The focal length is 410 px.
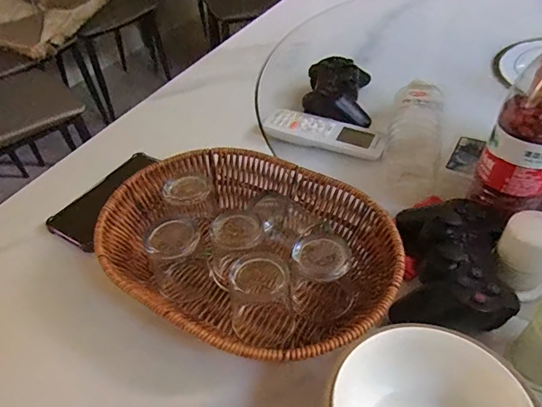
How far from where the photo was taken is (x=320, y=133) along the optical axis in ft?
1.835

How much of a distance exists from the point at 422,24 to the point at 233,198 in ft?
2.008

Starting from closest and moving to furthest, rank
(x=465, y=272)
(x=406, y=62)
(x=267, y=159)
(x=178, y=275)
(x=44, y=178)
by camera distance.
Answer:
(x=465, y=272) → (x=178, y=275) → (x=267, y=159) → (x=44, y=178) → (x=406, y=62)

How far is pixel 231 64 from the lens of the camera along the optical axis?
80.2 centimetres

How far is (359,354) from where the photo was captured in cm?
26.4

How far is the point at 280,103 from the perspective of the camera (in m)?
0.685

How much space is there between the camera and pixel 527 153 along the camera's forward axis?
0.358m

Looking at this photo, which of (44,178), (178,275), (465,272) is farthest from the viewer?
(44,178)

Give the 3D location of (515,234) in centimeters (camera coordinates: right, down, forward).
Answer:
(20.5, 2.8, 35.7)

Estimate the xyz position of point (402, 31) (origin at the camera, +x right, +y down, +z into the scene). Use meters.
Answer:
(0.244, -0.317, 0.832)

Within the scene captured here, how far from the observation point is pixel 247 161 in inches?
17.72

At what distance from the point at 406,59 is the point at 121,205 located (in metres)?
0.575

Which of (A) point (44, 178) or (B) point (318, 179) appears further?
(A) point (44, 178)

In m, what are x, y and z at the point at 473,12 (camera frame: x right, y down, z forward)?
(0.395, -0.368, 0.881)

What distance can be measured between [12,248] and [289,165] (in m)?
0.323

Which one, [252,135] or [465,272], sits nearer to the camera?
[465,272]

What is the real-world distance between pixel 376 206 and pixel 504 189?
116 mm

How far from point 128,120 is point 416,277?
510 mm

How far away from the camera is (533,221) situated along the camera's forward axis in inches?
13.97

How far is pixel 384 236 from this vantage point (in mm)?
355

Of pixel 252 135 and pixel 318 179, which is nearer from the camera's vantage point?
pixel 318 179

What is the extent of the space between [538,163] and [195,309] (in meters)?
0.318

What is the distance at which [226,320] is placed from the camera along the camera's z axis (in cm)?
35.6
